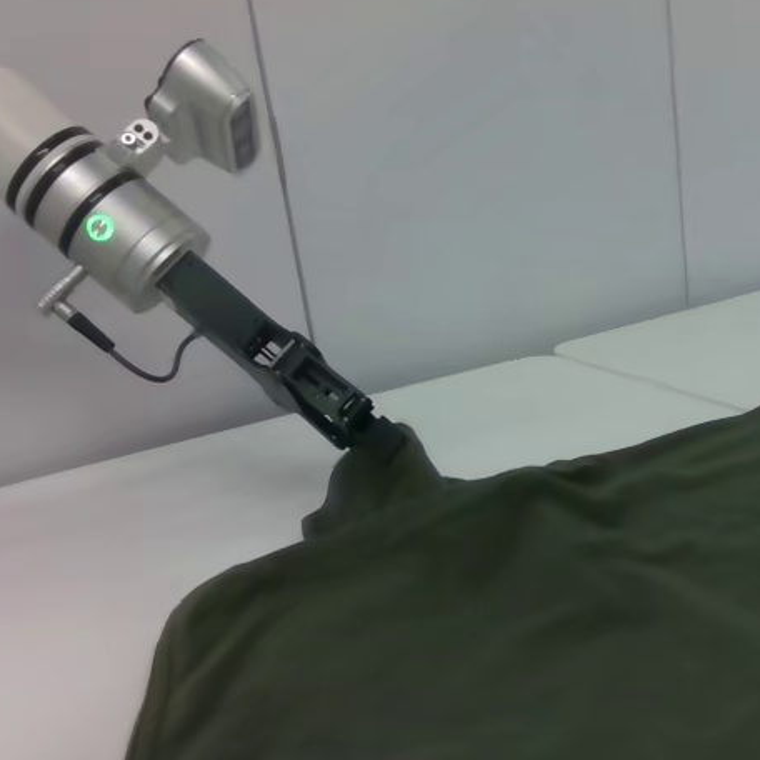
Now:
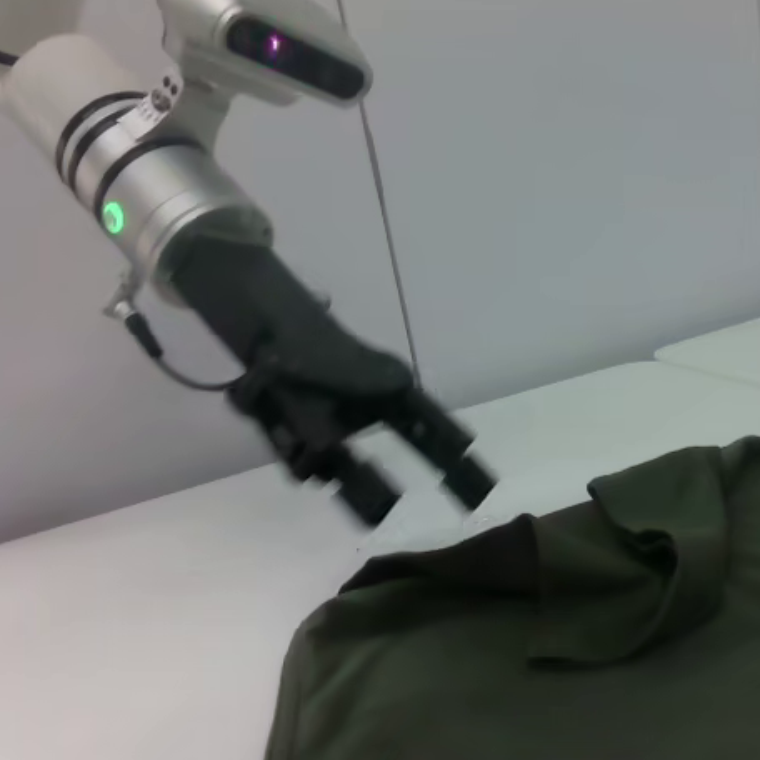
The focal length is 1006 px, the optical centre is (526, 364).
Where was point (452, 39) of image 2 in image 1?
[363, 24]
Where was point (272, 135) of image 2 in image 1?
hidden
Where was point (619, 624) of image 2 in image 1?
[490, 611]
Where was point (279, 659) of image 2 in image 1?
[150, 641]
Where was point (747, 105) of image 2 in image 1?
[655, 109]
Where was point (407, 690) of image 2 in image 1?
[276, 674]
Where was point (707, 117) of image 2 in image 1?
[616, 118]
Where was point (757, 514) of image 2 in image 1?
[634, 507]
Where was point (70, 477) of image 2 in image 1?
out of view
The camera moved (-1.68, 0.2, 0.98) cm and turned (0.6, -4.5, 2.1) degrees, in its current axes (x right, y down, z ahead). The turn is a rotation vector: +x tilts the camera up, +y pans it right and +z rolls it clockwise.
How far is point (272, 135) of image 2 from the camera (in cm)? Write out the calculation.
Same point in image 1: hidden, so can't triangulate
Estimated depth ≈ 79.5 cm
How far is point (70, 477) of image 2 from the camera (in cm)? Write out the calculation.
Same point in image 1: out of view, so can't triangulate
Estimated depth ≈ 77.7 cm
